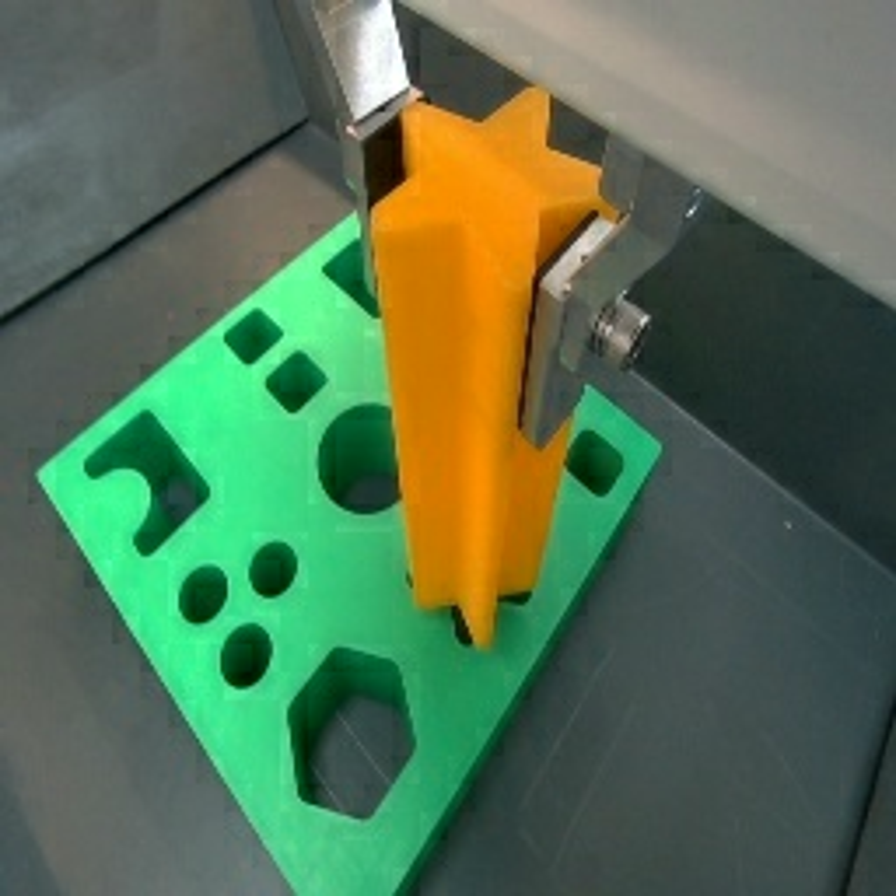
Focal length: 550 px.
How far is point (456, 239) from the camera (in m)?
0.124
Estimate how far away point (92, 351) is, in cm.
37.8
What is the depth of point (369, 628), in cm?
24.3
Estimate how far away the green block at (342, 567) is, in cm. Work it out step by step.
Real size ≈ 23.6 cm
Edge pixels: (117, 407), (519, 693)
Size in the image = √((519 − 117)² + (693 − 407)²) = 493 px
Distance = focal length × real size / size in the image = 550 × 23.6 / 493 = 26.3 cm
